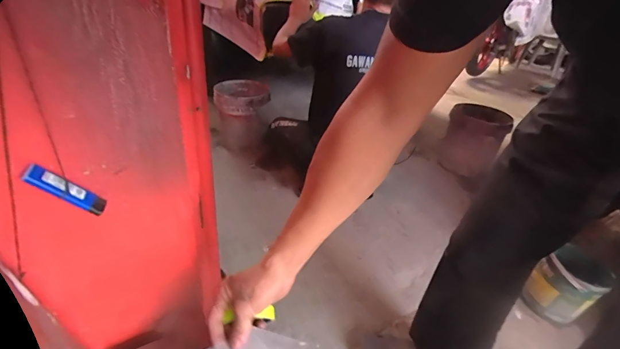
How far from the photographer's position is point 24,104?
29.6 centimetres

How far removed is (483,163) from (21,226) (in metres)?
1.668

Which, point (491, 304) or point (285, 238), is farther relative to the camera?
point (491, 304)

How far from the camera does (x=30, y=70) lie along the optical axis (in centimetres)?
29.0

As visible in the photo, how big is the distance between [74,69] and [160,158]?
0.429ft

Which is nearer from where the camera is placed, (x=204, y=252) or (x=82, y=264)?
(x=82, y=264)

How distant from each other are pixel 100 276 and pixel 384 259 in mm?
924

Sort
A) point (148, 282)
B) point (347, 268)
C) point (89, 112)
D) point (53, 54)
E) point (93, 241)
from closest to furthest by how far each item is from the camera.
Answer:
point (53, 54) < point (89, 112) < point (93, 241) < point (148, 282) < point (347, 268)

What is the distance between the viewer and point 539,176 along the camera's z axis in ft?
1.731

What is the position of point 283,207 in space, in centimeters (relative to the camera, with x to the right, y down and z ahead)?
(-12.3, 15.6, 153.4)

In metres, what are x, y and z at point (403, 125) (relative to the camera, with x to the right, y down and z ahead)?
(0.103, -0.054, 0.359)

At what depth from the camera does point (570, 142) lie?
1.539 feet

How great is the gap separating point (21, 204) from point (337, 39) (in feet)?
3.105

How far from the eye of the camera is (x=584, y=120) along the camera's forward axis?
1.478 feet

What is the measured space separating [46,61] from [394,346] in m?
0.965

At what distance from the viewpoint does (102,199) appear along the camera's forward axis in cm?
37.4

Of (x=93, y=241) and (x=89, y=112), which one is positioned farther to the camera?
(x=93, y=241)

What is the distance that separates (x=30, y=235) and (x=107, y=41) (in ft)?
0.742

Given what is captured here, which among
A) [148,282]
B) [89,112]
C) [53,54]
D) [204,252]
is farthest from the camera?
[204,252]

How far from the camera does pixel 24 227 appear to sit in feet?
1.133

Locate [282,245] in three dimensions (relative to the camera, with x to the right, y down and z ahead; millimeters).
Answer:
(-36, 92, 420)

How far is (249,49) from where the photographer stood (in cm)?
163.0

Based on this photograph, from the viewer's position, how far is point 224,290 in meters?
0.445
